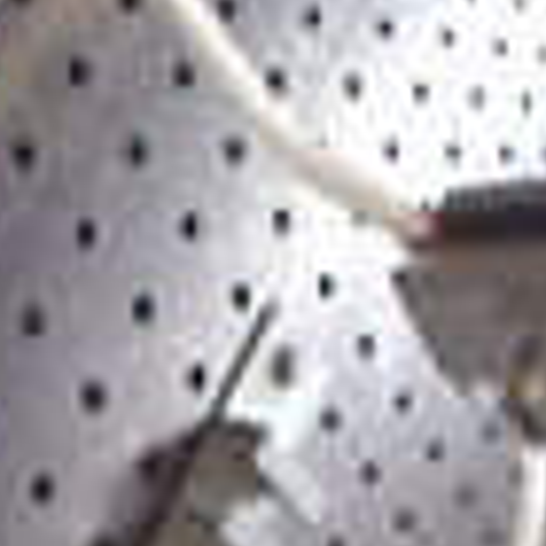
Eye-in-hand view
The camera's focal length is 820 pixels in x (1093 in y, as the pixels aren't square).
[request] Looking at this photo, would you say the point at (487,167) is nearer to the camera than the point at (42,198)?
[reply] no
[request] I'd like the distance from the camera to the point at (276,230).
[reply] 27.5 cm
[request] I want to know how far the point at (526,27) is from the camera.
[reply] 35.2 cm
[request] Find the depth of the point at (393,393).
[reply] 29.7 cm
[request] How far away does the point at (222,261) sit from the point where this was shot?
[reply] 25.3 cm
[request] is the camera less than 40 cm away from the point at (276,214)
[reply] yes
